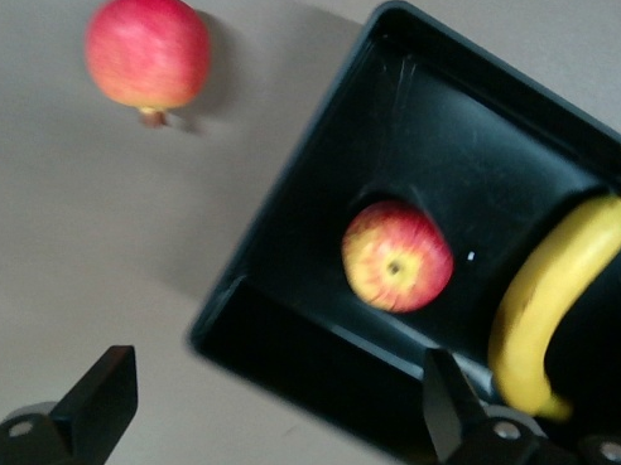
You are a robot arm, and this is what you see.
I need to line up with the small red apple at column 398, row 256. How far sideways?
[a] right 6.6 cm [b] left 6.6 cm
[a]
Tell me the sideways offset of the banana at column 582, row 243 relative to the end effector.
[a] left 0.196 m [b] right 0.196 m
[b]
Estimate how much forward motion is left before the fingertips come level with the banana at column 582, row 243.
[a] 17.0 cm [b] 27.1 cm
[a]
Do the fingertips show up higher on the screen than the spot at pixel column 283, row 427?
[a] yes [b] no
[a]
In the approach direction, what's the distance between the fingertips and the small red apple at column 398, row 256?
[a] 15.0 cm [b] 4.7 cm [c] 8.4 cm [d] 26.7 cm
[a]
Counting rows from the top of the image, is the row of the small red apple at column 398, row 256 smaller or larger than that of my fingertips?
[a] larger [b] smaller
[b]
